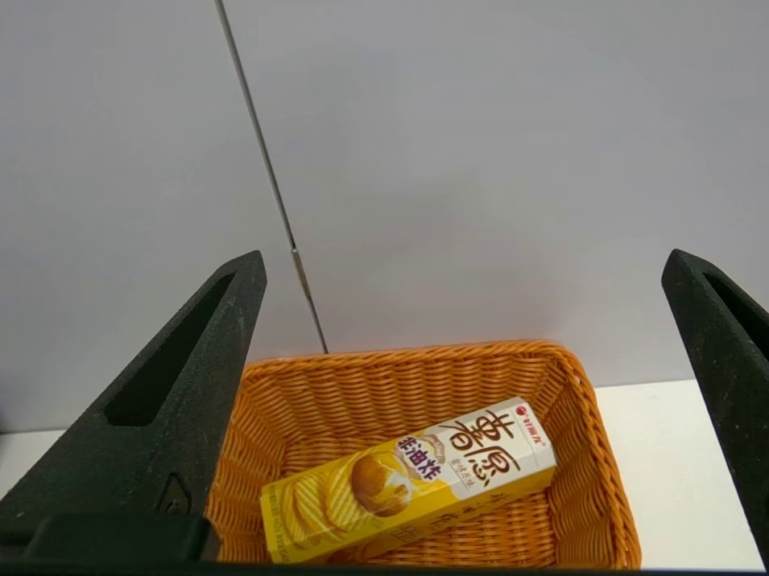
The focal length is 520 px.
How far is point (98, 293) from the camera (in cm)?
37.9
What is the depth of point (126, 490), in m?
0.063
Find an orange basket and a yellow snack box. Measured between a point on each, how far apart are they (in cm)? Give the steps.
Orange basket: pixel (325, 404), depth ≈ 46.5 cm
Yellow snack box: pixel (390, 494), depth ≈ 37.5 cm
Offset across the image ≈ 7.7 cm
Depth offset = 46.5 - 37.5 = 9.0 cm
Distance = √(offset across the image² + depth offset²) = √(7.7² + 9.0²) = 11.8 cm
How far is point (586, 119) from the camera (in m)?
0.310
